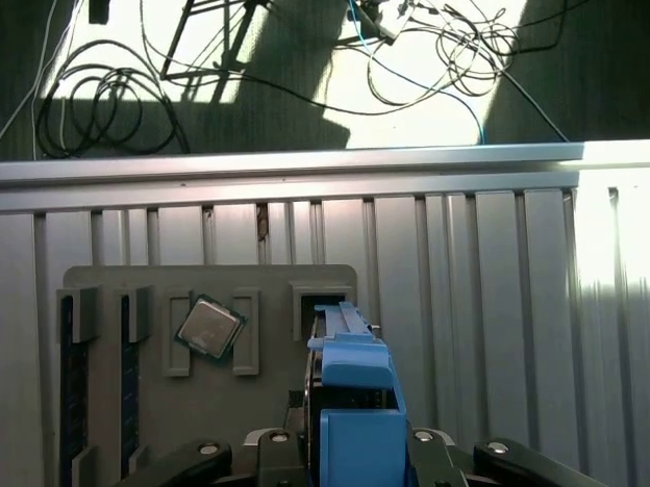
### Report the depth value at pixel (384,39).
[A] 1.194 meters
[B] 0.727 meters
[A]

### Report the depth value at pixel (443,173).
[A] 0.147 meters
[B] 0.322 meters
[B]

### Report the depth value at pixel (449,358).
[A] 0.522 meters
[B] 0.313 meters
[B]

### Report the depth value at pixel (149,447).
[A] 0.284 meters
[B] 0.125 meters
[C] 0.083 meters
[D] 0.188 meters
[A]

